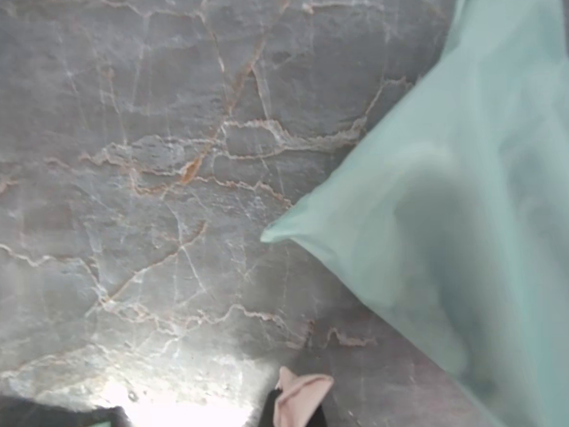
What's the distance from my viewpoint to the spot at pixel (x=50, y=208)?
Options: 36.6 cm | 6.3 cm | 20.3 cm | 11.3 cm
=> 11.3 cm
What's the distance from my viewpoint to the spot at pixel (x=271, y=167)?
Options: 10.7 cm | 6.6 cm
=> 10.7 cm
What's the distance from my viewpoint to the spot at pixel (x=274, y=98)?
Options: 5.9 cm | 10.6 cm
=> 10.6 cm
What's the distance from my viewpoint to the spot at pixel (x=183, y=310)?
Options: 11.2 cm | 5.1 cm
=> 11.2 cm
